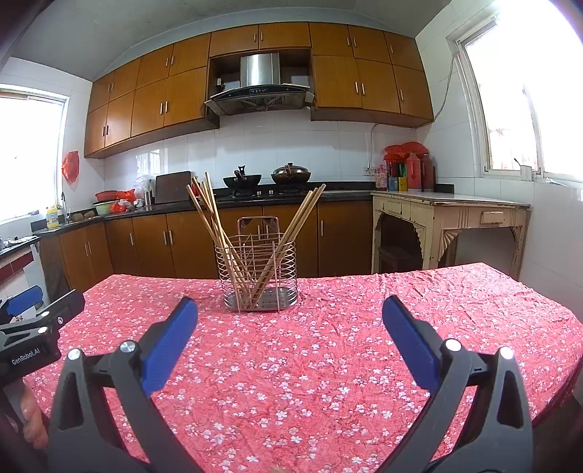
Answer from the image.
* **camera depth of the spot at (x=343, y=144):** 1971 mm
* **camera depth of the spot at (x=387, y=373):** 232 mm
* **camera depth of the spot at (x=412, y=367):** 71 mm
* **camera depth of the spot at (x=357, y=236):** 1579 mm
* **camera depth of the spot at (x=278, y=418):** 181 mm
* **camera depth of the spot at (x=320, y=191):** 418 mm
